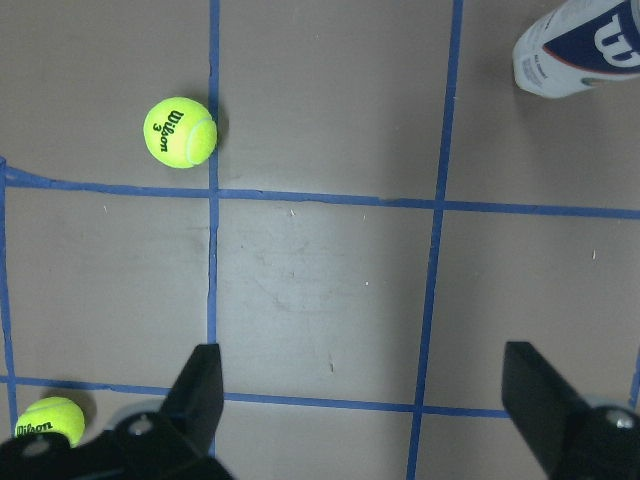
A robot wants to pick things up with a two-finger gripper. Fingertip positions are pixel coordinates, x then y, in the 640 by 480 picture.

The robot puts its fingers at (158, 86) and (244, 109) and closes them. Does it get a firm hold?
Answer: No

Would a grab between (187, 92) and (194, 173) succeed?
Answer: Yes

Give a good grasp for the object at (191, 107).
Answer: [[182, 178], [183, 87]]

